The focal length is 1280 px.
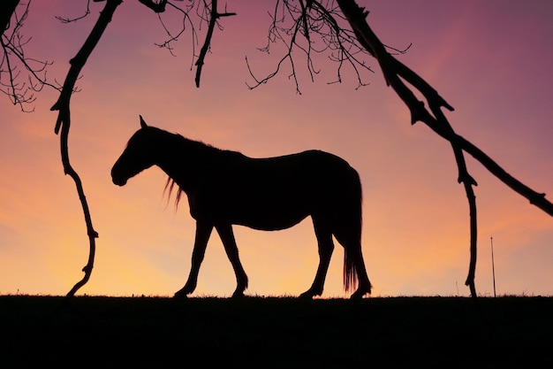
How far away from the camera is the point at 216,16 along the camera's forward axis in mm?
14484

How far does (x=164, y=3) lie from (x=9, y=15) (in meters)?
3.21

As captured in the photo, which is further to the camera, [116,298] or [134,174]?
[134,174]

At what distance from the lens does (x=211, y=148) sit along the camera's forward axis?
2219 centimetres

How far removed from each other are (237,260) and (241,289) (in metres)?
0.58

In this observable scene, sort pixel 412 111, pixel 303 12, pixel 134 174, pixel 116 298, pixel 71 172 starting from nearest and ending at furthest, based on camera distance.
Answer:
1. pixel 412 111
2. pixel 71 172
3. pixel 303 12
4. pixel 116 298
5. pixel 134 174

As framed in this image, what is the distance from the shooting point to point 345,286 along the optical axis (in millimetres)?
20219

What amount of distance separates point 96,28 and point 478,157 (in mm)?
5108

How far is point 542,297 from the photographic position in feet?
64.1

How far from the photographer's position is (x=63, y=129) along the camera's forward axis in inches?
404

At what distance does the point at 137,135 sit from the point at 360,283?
4.82 metres

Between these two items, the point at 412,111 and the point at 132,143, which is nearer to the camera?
the point at 412,111

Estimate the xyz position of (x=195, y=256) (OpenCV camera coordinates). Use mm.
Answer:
(-1291, 1143, 20500)

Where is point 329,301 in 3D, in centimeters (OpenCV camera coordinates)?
(74, 165, 1817)

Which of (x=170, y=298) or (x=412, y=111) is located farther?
(x=170, y=298)

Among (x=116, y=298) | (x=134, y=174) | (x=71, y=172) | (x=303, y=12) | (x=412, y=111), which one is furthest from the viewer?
(x=134, y=174)

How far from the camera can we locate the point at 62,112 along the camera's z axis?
34.0 feet

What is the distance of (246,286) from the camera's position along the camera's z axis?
2044 centimetres

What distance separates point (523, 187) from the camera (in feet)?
19.9

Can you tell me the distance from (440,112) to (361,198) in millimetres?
13628

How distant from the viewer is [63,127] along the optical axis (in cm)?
1028

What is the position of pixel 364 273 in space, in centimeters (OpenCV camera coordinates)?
(138, 140, 2014)

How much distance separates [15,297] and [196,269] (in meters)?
2.96
